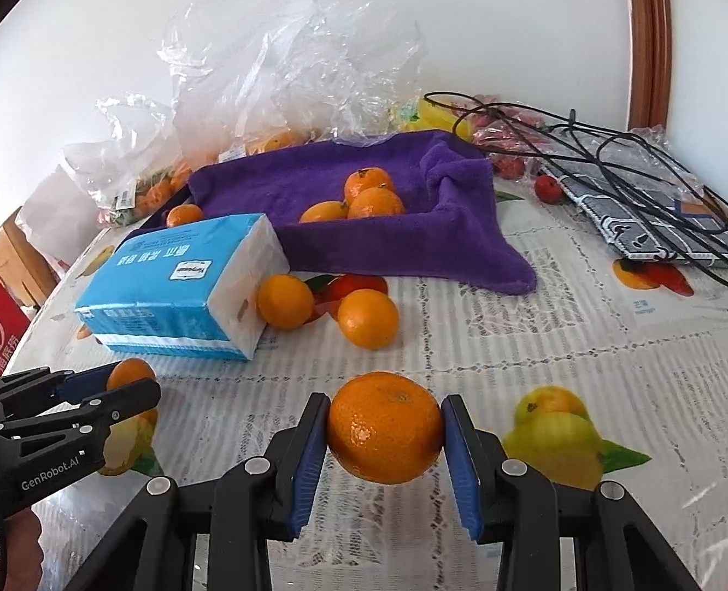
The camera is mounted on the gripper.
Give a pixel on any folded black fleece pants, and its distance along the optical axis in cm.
I can't find the folded black fleece pants in this picture.
What distance separates pixel (441, 231) from pixel (248, 232)? Reply in plain English.
Straight line: 11.9 cm.
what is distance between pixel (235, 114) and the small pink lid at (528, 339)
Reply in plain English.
This photo doesn't show any small pink lid.
Point to a larger dimpled orange mandarin, then give the depth in cm.
(384, 426), 9.3 cm
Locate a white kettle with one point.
I don't see any white kettle in this image.
